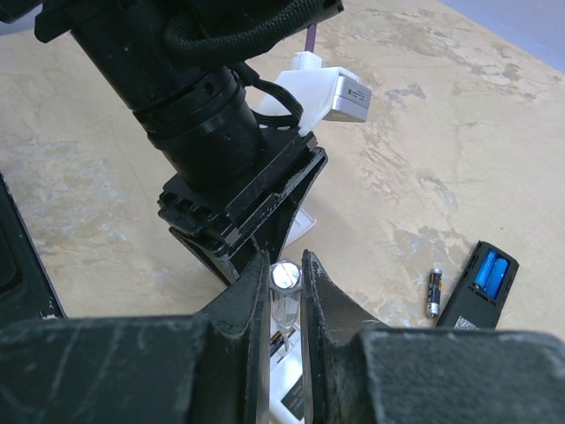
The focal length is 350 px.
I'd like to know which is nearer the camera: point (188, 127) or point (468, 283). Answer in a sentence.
Point (188, 127) is nearer.
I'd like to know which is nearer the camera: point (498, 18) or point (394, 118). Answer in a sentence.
Point (394, 118) is nearer.
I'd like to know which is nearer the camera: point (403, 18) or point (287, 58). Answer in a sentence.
Point (287, 58) is nearer.
